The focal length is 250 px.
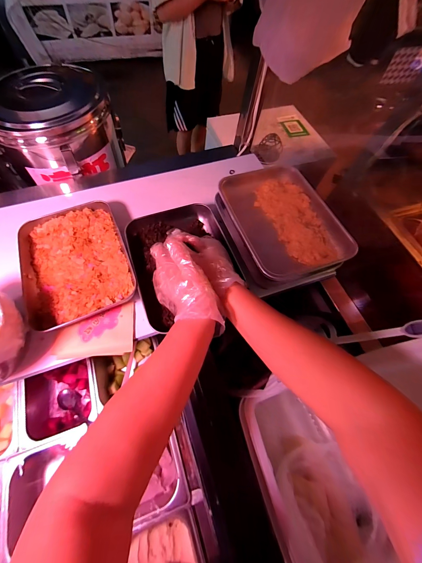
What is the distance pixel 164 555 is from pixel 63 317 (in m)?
0.498

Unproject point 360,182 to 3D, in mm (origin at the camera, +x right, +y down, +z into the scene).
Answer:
(517, -360, 895)

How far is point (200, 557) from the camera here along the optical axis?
0.524 m

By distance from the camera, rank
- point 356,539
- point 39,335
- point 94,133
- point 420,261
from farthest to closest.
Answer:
point 420,261, point 94,133, point 356,539, point 39,335

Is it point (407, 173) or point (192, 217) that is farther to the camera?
point (407, 173)

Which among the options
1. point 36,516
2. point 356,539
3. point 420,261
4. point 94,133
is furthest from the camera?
point 420,261

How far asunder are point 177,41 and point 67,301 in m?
1.334

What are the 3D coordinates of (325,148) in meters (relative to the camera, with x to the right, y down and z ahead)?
(0.570, -0.684, 1.245)

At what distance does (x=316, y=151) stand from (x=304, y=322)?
1049 mm

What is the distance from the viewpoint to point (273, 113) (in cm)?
133.7

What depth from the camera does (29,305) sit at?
44.0 centimetres

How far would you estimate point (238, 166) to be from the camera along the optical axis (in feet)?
2.209

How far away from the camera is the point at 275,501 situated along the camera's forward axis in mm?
448

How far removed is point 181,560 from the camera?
0.566 m

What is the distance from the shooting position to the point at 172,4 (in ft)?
2.968

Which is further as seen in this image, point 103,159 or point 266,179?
point 103,159

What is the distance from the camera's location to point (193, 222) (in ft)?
1.889

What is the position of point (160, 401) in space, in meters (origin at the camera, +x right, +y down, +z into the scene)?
(-0.061, 0.133, 0.307)

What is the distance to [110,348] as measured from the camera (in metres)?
0.460

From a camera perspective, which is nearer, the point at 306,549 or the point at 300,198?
the point at 306,549

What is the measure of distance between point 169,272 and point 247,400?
270mm

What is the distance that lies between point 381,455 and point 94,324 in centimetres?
43.5

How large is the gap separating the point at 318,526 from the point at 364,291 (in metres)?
0.732
